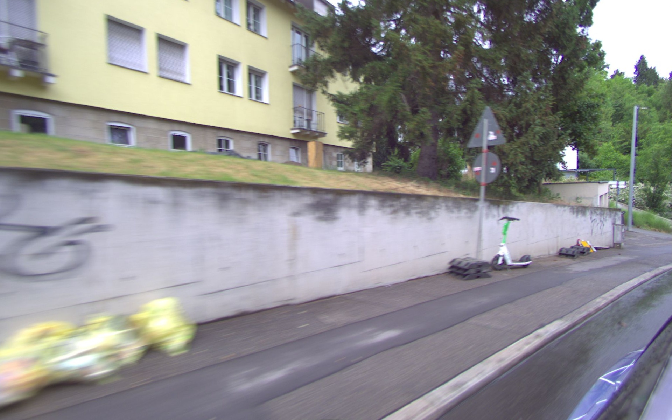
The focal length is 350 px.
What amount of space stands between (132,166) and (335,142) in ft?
50.4

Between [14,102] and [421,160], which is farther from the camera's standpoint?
[421,160]

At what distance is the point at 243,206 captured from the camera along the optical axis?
13.3 ft

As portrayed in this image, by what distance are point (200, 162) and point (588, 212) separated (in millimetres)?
12799

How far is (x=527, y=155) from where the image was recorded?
10245 mm

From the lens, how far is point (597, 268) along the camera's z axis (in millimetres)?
8324

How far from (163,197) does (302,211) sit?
174 cm

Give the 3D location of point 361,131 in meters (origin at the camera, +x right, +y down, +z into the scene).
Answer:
(0.89, -2.13, 10.37)

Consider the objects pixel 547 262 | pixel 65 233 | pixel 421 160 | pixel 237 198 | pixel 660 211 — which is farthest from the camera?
pixel 660 211

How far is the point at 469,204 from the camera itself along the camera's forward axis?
7418 millimetres

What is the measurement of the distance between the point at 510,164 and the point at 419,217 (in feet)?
14.3

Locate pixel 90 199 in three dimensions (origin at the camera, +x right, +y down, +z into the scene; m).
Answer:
(-2.16, -0.06, 3.10)

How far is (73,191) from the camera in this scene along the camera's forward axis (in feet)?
9.90

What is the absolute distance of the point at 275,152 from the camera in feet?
53.0

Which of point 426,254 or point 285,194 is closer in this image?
point 285,194

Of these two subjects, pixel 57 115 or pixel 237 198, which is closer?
pixel 237 198

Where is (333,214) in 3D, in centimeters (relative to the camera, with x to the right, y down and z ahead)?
(3, 12, 497)

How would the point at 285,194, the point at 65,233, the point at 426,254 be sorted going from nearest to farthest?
1. the point at 65,233
2. the point at 285,194
3. the point at 426,254

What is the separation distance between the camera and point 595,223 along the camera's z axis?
12.5m

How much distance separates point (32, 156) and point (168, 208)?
2.32 meters

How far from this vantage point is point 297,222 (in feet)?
15.0

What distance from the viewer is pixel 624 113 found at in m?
76.5

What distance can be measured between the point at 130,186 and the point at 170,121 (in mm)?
9913
